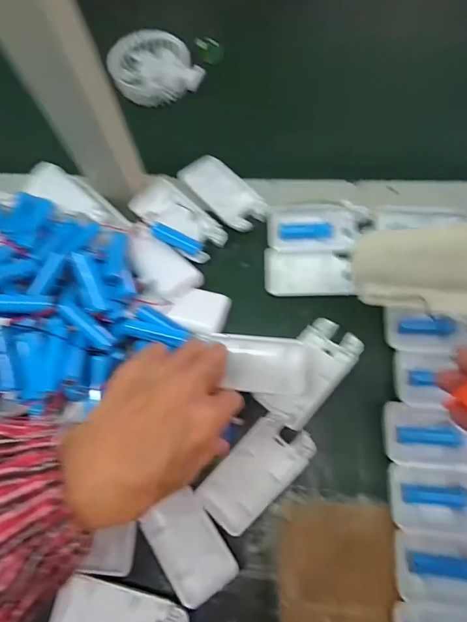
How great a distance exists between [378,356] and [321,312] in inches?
2.50

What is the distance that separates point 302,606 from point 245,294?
0.813ft

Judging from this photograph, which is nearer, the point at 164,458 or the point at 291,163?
the point at 164,458

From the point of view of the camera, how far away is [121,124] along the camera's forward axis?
0.312 meters

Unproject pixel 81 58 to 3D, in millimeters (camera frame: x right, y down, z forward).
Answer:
(-106, -175, 253)

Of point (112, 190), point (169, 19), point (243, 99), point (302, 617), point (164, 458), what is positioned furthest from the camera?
point (243, 99)

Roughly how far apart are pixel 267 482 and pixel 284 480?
0.013 meters

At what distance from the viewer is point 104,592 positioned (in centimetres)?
27.3

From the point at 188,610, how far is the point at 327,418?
174 millimetres

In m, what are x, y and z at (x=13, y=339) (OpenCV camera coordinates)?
(-0.162, 0.021, 0.268)

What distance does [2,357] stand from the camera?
264 mm

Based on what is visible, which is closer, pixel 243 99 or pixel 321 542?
pixel 321 542

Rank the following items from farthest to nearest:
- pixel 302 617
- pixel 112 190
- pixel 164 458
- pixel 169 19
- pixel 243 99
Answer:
1. pixel 243 99
2. pixel 169 19
3. pixel 112 190
4. pixel 302 617
5. pixel 164 458

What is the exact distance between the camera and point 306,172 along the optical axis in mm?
524

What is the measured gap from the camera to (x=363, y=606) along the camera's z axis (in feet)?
0.867

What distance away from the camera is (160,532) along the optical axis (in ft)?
0.927

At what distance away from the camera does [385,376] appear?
1.021 feet

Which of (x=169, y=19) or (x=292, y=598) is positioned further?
(x=169, y=19)

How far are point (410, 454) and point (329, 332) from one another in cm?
11.5

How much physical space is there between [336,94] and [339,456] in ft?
1.470

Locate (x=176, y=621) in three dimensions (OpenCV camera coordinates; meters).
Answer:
(-0.041, 0.220, 0.259)

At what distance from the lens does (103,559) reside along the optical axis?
0.909 feet

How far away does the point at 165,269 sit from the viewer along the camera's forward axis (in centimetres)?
32.9
